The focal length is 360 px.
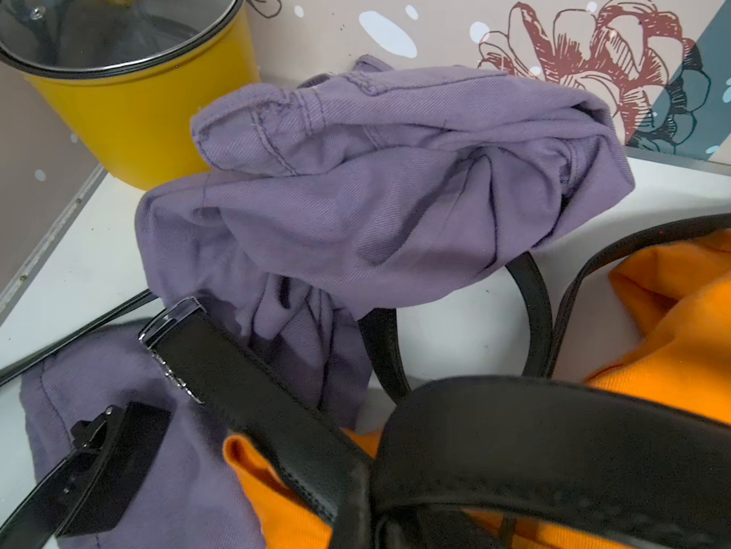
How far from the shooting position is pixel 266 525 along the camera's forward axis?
18.4 cm

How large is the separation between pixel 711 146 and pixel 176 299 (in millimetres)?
539

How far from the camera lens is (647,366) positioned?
0.168 metres

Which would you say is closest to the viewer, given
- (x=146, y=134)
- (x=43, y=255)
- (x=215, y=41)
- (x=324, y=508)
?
(x=324, y=508)

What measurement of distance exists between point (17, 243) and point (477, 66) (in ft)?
1.555

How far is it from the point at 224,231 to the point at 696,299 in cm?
28.2

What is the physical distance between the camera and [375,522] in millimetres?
73

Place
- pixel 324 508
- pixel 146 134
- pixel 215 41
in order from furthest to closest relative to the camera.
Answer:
pixel 146 134, pixel 215 41, pixel 324 508

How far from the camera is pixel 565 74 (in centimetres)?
36.7

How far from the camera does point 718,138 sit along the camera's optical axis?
380 mm

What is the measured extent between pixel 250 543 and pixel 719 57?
517 millimetres

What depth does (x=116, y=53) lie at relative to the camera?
0.763ft

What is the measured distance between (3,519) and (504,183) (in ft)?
1.205

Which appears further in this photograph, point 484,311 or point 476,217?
point 484,311

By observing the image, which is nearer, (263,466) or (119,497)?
(263,466)

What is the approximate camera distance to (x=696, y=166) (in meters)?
0.393

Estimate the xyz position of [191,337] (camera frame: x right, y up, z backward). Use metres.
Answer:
(-0.104, -0.035, -0.221)

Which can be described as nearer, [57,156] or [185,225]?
[185,225]

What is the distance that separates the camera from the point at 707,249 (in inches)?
10.98

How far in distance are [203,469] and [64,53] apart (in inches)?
9.92

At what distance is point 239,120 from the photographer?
0.582ft

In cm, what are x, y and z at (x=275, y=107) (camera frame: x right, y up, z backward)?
(-4.3, 7.5, -17.8)

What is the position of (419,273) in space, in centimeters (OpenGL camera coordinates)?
(3.1, 0.1, -20.9)
